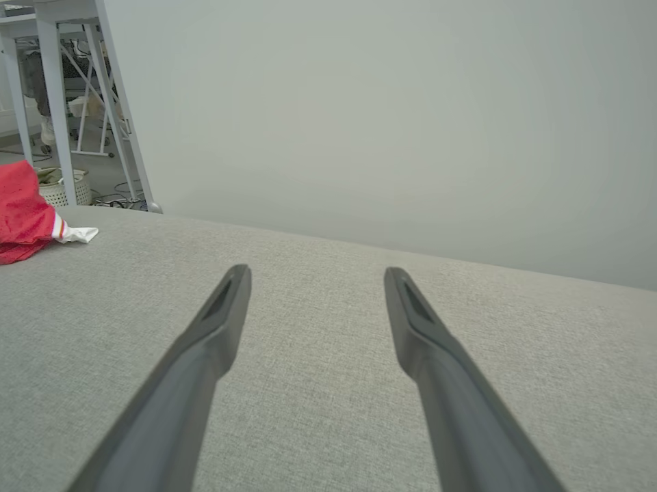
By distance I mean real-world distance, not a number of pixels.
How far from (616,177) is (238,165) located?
0.644 meters

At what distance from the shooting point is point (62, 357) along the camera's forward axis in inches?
10.32

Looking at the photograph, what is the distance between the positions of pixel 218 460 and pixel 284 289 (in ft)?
0.575

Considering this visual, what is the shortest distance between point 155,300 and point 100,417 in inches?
4.95

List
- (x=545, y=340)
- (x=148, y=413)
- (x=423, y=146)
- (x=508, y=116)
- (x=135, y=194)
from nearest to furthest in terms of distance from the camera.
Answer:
(x=148, y=413) < (x=545, y=340) < (x=508, y=116) < (x=423, y=146) < (x=135, y=194)

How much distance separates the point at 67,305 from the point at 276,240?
0.819 feet

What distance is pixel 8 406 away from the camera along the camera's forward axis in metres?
0.225

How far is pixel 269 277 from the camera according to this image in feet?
1.218

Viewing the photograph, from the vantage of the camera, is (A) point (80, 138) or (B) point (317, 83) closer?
(B) point (317, 83)

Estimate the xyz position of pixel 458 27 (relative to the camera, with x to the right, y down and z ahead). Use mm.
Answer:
(179, -301, 464)

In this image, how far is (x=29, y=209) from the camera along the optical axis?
1.334ft

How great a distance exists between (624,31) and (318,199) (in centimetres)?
49.6

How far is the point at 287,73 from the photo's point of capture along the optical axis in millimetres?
574

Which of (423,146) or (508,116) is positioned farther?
(423,146)

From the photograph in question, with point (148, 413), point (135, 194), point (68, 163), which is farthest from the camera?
point (135, 194)

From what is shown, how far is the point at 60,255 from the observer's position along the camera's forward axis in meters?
0.398

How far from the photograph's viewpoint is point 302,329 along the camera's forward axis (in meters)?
0.301

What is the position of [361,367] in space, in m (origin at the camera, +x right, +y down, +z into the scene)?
(0.026, 0.097, 0.267)

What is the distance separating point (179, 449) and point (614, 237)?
0.664 metres

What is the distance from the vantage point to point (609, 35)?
0.417 metres

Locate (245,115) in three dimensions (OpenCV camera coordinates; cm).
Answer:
(-16.2, -25.5, 64.2)

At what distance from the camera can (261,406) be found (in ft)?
0.768

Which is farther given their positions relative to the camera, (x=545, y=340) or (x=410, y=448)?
(x=545, y=340)
